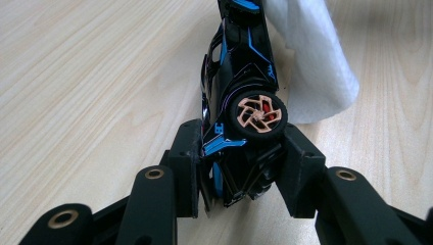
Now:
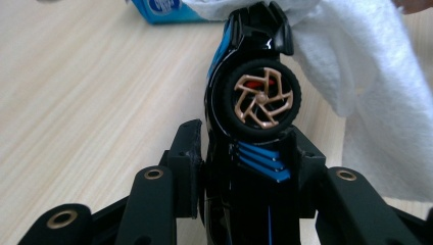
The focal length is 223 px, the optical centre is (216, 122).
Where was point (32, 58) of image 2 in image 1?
out of view
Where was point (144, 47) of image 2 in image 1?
out of view
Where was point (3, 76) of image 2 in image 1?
[25, 11]
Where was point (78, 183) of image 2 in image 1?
[96, 91]
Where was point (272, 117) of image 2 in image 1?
moved
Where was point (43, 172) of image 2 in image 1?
[62, 83]
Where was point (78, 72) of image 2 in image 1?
[97, 8]
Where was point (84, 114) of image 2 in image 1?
[103, 39]
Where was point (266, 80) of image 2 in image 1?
moved
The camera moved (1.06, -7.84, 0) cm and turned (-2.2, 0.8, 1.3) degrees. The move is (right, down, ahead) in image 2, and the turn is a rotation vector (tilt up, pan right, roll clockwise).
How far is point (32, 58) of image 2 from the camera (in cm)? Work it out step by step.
In image 1: out of view, so can't triangulate
Estimated depth ≈ 24.9 cm
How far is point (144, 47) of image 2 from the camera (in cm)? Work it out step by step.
In image 1: out of view, so can't triangulate
Estimated depth ≈ 24.9 cm
